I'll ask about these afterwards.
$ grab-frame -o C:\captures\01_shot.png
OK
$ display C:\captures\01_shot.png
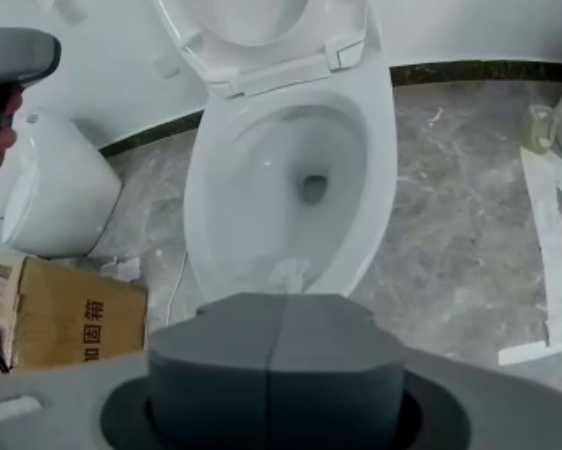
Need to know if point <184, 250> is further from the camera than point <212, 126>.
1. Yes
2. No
1. Yes
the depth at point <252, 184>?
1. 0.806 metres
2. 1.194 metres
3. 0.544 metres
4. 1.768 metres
3. 0.544 metres
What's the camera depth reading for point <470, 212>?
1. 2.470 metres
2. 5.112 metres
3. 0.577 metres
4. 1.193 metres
3. 0.577 metres
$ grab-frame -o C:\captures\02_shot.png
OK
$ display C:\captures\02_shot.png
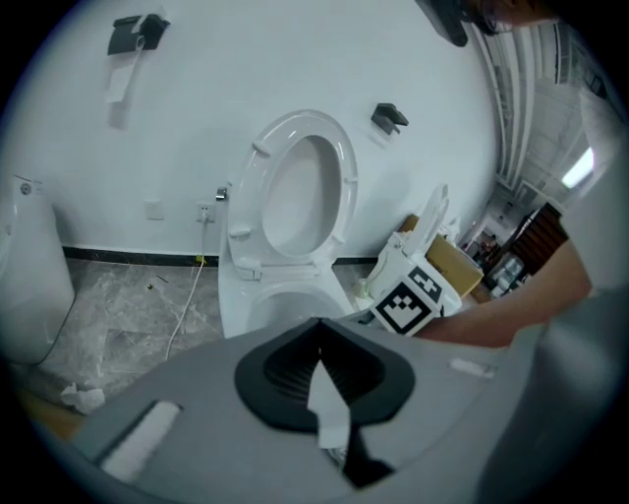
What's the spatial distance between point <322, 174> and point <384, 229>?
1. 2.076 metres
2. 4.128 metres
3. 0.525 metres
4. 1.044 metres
4. 1.044 metres
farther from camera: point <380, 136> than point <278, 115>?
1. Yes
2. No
1. Yes
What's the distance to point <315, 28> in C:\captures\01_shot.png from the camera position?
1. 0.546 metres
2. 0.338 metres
2. 0.338 metres
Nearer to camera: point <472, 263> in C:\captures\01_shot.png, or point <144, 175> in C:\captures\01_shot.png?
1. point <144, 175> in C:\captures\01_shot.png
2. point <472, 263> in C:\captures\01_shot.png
2. point <472, 263> in C:\captures\01_shot.png
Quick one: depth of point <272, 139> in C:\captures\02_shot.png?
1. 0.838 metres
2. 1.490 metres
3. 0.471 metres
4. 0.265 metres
4. 0.265 metres
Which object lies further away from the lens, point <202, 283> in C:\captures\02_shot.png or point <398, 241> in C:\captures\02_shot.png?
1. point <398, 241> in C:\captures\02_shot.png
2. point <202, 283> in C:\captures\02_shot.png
1. point <398, 241> in C:\captures\02_shot.png
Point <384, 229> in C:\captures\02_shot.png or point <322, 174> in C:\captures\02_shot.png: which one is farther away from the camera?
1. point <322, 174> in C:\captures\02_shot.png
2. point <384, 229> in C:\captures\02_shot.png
2. point <384, 229> in C:\captures\02_shot.png
